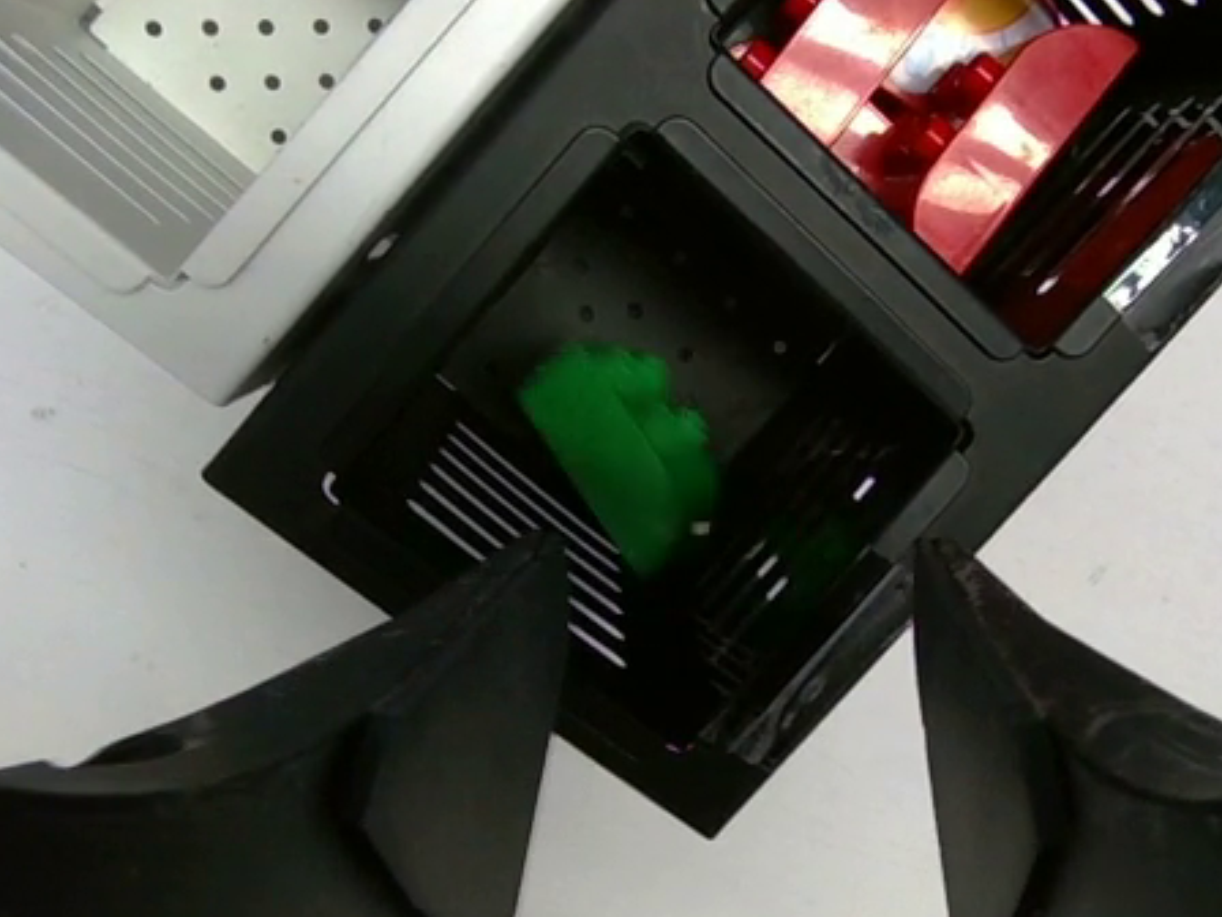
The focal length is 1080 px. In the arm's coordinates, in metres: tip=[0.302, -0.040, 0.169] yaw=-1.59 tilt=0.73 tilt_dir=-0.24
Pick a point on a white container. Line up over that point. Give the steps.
White container: at (197, 20)
Where the gripper would land: (674, 440)
Offset right in the picture ≈ -0.105 m
Offset up in the picture ≈ 0.094 m
Picture right, in the arm's axes = (cos(yaw), sin(yaw)) = (cos(-1.59), sin(-1.59)) = (-0.019, -1.000)
Picture up, in the arm's axes = (-sin(yaw), cos(yaw)) = (1.000, -0.019)
Move = offset right * picture right + offset up * picture up = -0.105 * (-0.019, -1.000) + 0.094 * (1.000, -0.019) = (0.096, 0.103) m
Goal = tip + move = (0.302, -0.040) + (0.096, 0.103) = (0.398, 0.063) m
Distance to move = sqrt(0.096^2 + 0.103^2) = 0.141 m
Lined up before the move (within 0.02 m)? 0.141 >= 0.02, so no
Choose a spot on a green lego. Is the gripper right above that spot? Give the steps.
Green lego: at (620, 443)
Where the gripper would land: (674, 440)
Offset right in the picture ≈ -0.012 m
Offset up in the picture ≈ 0.000 m
Picture right, in the arm's axes = (cos(yaw), sin(yaw)) = (cos(-1.59), sin(-1.59)) = (-0.019, -1.000)
Picture up, in the arm's axes = (-sin(yaw), cos(yaw)) = (1.000, -0.019)
Move = offset right * picture right + offset up * picture up = -0.012 * (-0.019, -1.000) + 0.000 * (1.000, -0.019) = (0.000, 0.012) m
Goal = tip + move = (0.302, -0.040) + (0.000, 0.012) = (0.302, -0.028) m
Distance to move = sqrt(0.000^2 + 0.012^2) = 0.012 m
Lined up (within 0.02 m)? 0.012 < 0.02, so yes
